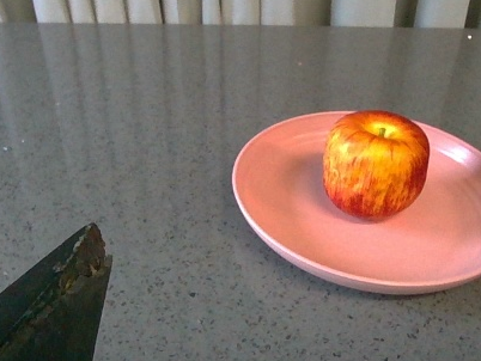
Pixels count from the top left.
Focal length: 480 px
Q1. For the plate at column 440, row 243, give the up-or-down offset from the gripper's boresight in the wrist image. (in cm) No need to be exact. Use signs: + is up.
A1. -15

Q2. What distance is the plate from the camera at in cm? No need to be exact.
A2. 31

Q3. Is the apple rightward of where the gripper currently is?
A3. yes

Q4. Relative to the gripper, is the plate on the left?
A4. no

